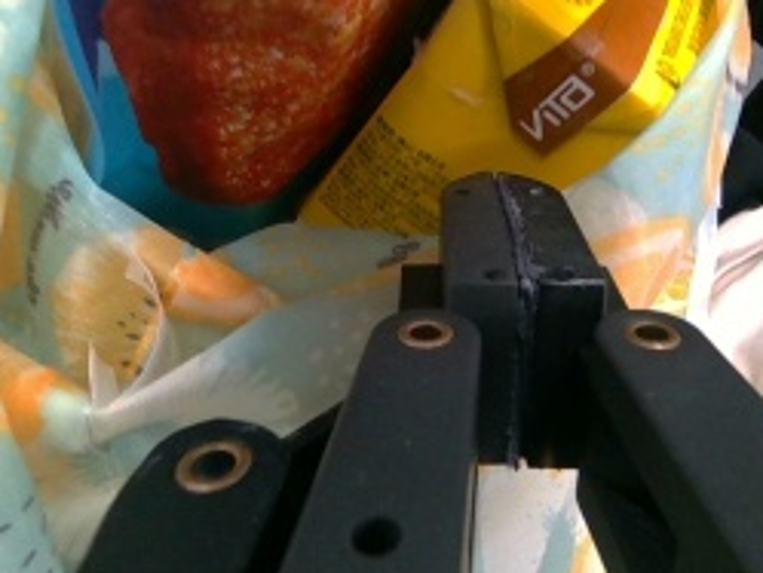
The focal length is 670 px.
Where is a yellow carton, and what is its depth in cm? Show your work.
Pixel: (550, 72)
Edge pixels: (445, 18), (611, 154)
Apparent size = sqrt((611 - 445)^2 + (154 - 18)^2) = 215 px
Actual size ≈ 3.4 cm
Distance from the camera = focal length * actual size / apparent size = 670 * 3.4 / 215 = 10.6 cm
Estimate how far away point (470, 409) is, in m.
0.061
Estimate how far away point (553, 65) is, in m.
0.101
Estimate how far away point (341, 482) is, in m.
0.053
